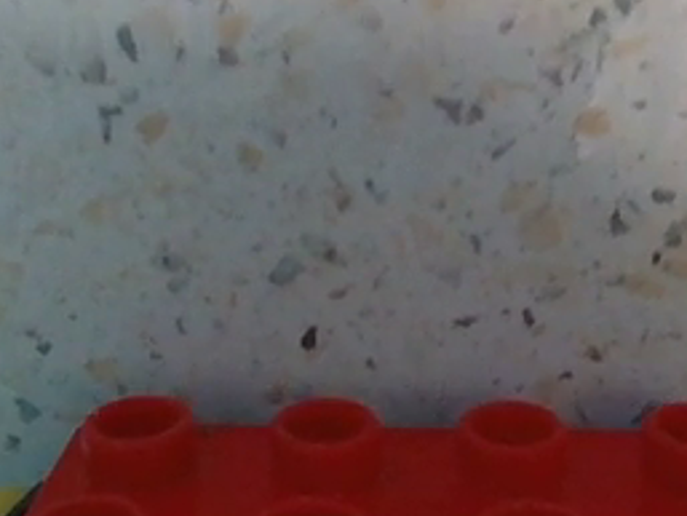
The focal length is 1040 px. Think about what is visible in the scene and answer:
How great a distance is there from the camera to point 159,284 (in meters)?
0.10

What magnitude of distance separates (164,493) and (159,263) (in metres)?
0.02

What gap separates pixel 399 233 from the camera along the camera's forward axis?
96mm

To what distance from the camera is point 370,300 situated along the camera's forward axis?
0.10m

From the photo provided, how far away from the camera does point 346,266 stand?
0.10m

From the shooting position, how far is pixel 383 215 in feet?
0.31

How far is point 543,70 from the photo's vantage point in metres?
0.09

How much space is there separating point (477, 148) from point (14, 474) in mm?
56

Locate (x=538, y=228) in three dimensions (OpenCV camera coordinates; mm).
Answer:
(18, -3, 95)

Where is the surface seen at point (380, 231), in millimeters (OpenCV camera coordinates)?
(4, -3, 96)

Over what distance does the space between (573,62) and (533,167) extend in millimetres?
10

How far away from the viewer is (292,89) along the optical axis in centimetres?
9.2

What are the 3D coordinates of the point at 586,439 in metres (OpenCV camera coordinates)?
(0.023, 0.017, 0.097)

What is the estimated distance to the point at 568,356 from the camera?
3.89 inches

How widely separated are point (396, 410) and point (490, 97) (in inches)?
1.25

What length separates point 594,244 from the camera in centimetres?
9.5

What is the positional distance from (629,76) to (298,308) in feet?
0.12

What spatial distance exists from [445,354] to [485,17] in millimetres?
32
